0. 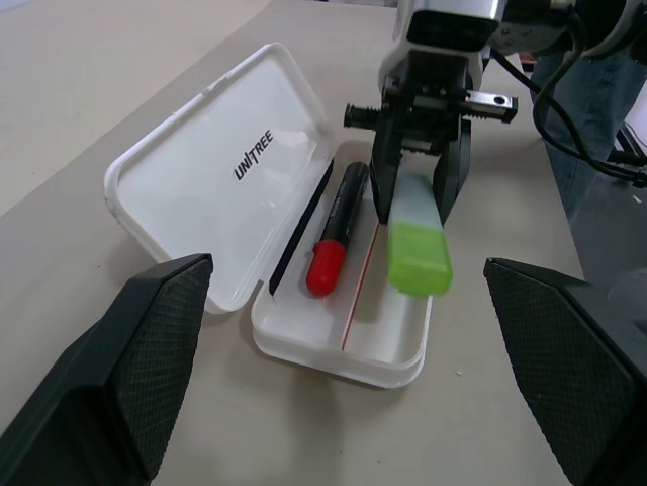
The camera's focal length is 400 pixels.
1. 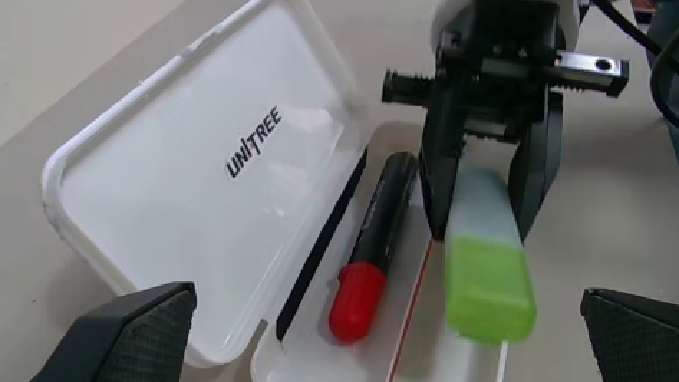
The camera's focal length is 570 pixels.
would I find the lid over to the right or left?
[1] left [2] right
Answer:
[1] left
